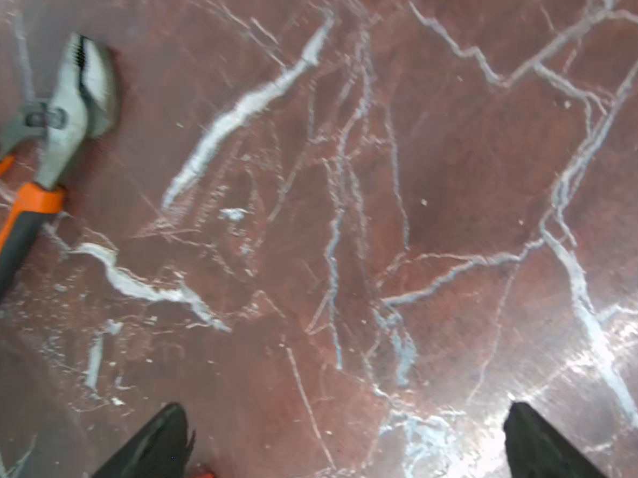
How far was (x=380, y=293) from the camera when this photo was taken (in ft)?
0.569

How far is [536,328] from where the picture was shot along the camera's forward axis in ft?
0.496

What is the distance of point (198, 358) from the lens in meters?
0.214

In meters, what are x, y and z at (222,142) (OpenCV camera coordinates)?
(-0.051, -0.048, 0.194)

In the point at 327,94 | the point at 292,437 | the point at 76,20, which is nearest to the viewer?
the point at 327,94

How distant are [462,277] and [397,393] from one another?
0.200 ft

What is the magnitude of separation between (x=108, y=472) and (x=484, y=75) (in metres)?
0.170

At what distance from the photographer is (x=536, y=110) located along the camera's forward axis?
0.141 m

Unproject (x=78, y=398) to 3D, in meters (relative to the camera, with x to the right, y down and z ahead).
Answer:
(-0.152, 0.094, 0.251)

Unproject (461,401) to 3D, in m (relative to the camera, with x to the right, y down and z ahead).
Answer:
(0.065, 0.069, 0.166)

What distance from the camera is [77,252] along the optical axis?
0.782 feet

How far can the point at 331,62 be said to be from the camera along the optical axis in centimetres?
16.9

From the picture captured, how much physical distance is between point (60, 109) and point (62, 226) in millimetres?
69

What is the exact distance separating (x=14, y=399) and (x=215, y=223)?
0.658ft

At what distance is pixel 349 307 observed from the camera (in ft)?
0.589

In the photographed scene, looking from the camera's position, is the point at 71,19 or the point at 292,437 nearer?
the point at 292,437

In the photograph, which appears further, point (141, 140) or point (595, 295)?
point (141, 140)

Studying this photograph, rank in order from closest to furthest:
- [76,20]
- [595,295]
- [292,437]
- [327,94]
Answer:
[595,295]
[327,94]
[292,437]
[76,20]

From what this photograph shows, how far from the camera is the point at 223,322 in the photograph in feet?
0.675

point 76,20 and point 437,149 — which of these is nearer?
point 437,149

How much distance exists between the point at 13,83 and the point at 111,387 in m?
0.192

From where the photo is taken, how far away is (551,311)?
0.148m

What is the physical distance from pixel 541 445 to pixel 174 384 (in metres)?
0.197
